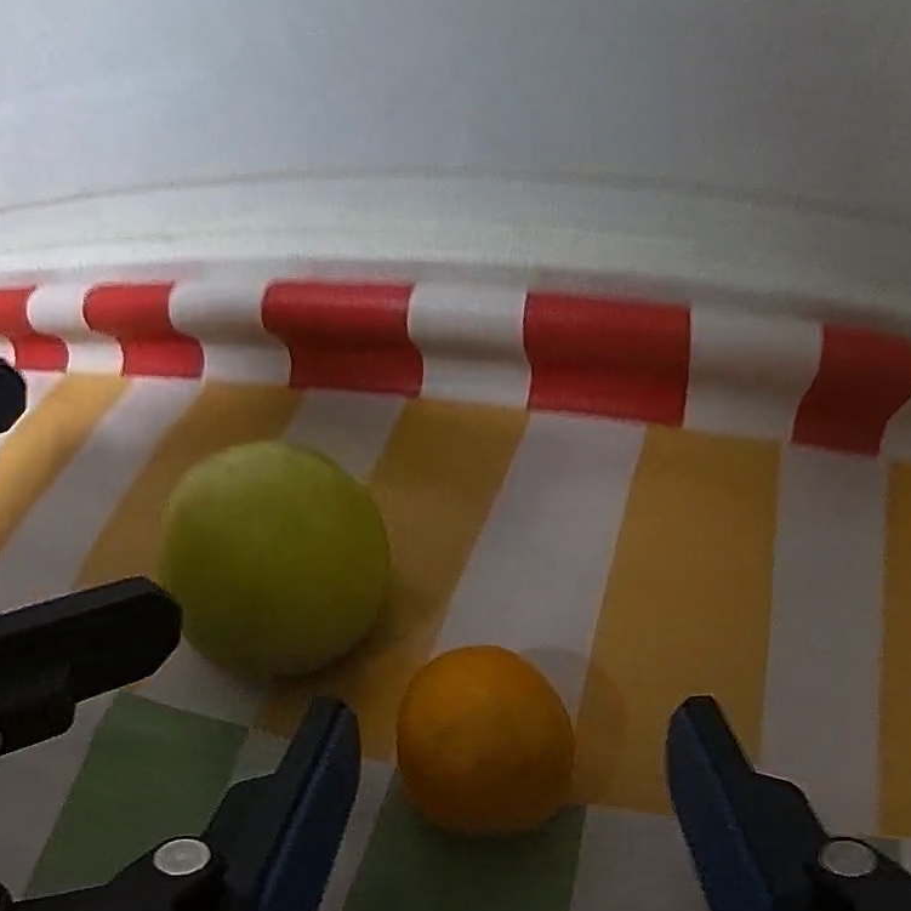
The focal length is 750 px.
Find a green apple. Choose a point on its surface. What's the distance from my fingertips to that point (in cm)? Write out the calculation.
Where the fingertips would meet: pixel (517, 718), depth ≈ 12.9 cm
Green apple: pixel (274, 567), depth ≈ 13.3 cm
Ahead = object depth - fingertip depth = 13.3 - 12.9 = 0.4 cm
Right of the fingertips ≈ -4.5 cm
Down from the fingertips ≈ -2.6 cm
Straight-line distance = sqrt(ahead^2 + right^2 + down^2) = sqrt(0.4^2 + (-4.5)^2 + (-2.6)^2) = 5.2 cm
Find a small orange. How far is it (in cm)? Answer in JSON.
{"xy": [484, 736], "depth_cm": 11.7}
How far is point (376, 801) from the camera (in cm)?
13.5
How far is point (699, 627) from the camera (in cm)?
16.0
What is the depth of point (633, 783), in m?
0.14
